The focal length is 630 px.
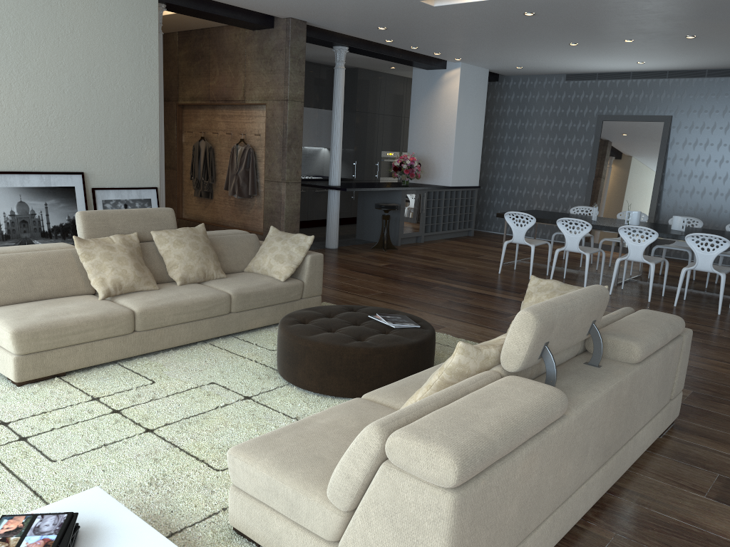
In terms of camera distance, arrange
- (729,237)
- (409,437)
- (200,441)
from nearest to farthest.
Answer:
(409,437) → (200,441) → (729,237)

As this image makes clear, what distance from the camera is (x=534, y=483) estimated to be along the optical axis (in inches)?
84.2

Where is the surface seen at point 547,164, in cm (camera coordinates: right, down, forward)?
(336, -202, 1166)

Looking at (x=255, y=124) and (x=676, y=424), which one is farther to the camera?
(x=255, y=124)

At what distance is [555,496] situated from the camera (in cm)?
233

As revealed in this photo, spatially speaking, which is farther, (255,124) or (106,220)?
(255,124)

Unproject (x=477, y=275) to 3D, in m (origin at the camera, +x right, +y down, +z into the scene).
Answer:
(1.44, 0.02, 8.04)

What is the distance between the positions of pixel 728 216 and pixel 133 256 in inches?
357

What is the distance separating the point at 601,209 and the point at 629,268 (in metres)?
2.08

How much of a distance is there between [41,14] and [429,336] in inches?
174

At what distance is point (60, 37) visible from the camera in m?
5.64

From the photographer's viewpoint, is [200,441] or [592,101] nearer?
[200,441]

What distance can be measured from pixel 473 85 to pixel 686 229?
4.60 meters

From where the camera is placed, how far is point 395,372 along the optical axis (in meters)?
3.80

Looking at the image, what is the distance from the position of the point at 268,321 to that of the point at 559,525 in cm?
317

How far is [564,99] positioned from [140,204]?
7.98 meters

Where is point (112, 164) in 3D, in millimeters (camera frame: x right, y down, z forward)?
(-2474, -1074, 6205)

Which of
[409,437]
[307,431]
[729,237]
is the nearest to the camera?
[409,437]

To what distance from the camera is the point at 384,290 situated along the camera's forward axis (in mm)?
6885

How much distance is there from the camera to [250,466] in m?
2.29

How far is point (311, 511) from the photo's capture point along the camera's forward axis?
210cm

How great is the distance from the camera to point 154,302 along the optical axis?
14.3 feet

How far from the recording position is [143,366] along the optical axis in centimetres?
416
